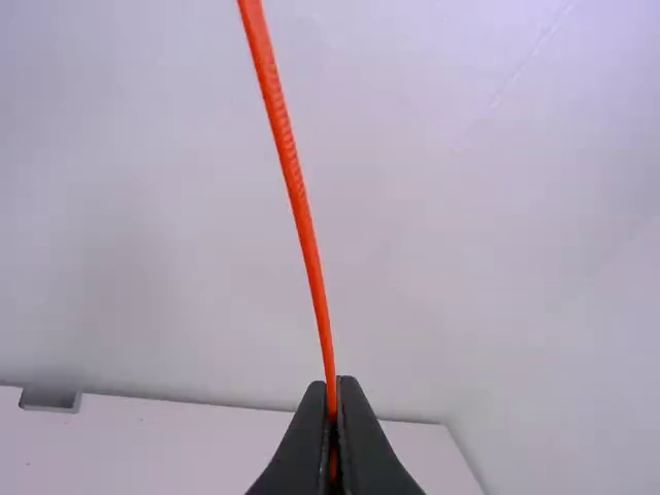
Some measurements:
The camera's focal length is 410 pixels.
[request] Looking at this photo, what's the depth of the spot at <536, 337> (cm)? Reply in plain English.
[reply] Somewhere near 83.7 cm.
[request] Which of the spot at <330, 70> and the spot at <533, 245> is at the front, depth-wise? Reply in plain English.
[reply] The spot at <330, 70>, it seems.
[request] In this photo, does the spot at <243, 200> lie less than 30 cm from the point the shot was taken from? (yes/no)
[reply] no
